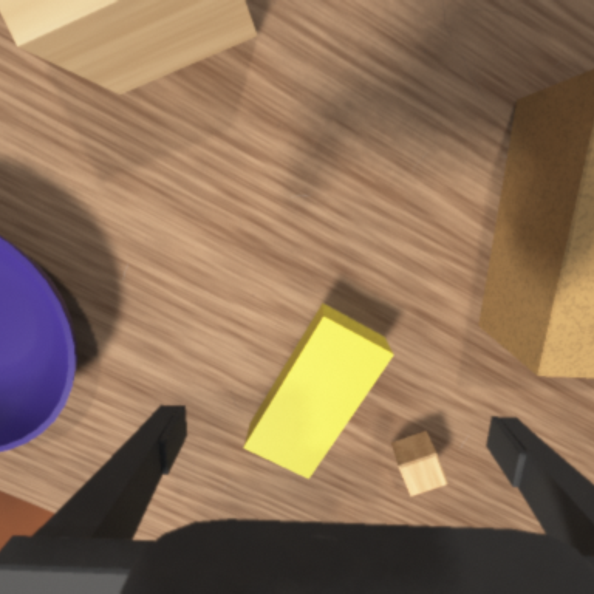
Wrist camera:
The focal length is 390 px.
how far should the hand go to the side and up or down to be in front of the cube at pixel (419, 463)
(Unit: cm)

5 to the right, 7 down

I'd like to know the vertical offset, gripper frame, from my fingers' line to the spot at (395, 201). (Unit: cm)

6 up

I need the approach-axis distance from the fingertips to the cube at pixel (419, 463). (Unit: cm) Leave out the unit.

7

How far apart sideways are the gripper tips and the spot at (395, 201), and in what direction? (Unit: cm)

3 to the right

How far vertically does the spot at (314, 70) sit from the gripper's forward line, in the gripper's own frame? (Unit: cm)

12 up

what is distance of the block at pixel (317, 392) to the camera
(Unit: cm) Leave out the unit.

19

Is the gap between the fingertips and the spot at (508, 150) smaller than 8 cm? True or false?

false

